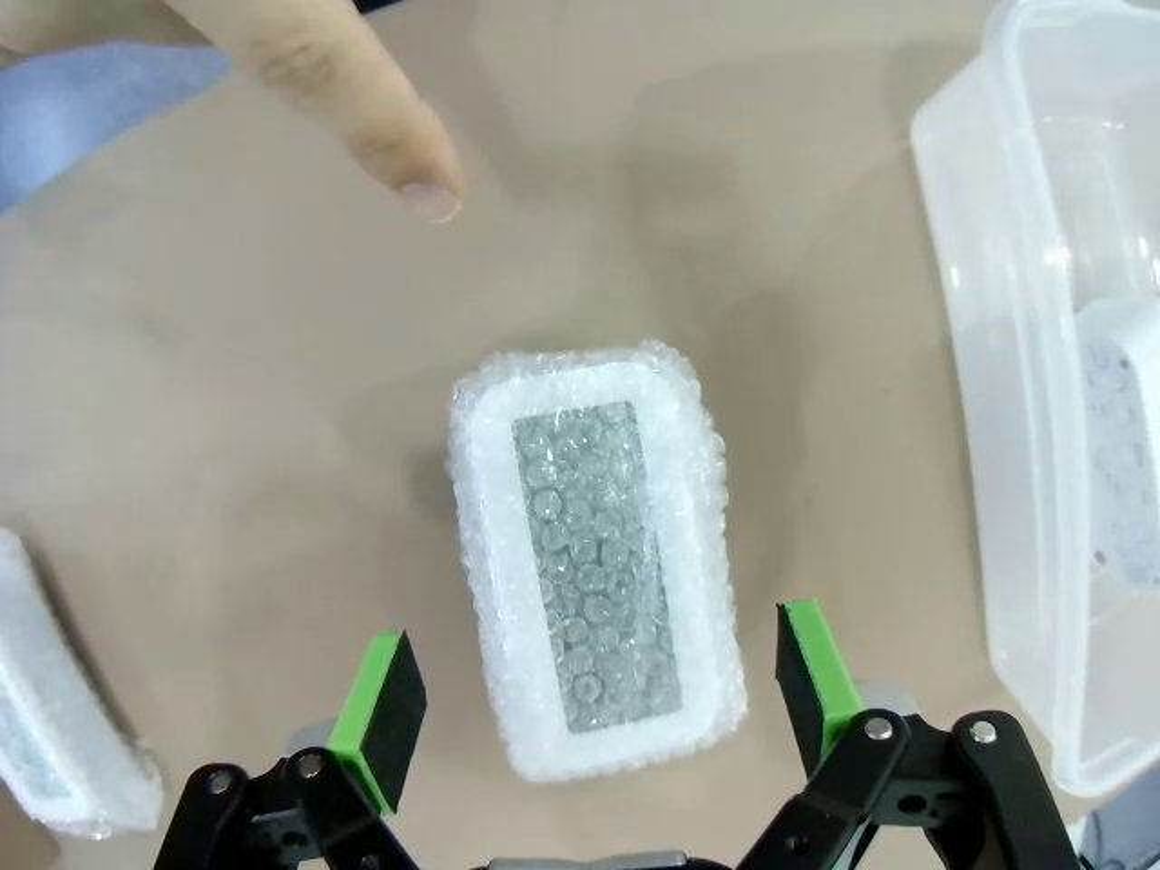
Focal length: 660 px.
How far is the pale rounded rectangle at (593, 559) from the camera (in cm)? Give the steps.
Real size ≈ 8.5 cm
Edge pixels: (468, 576), (721, 542)
Size in pixels = √((721 - 468)² + (576 - 542)²) = 255 px
Depth = focal length × real size / size in pixels = 660 × 8.5 / 255 = 22.0 cm
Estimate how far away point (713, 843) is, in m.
0.308
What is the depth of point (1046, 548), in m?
0.209
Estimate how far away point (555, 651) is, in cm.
20.7
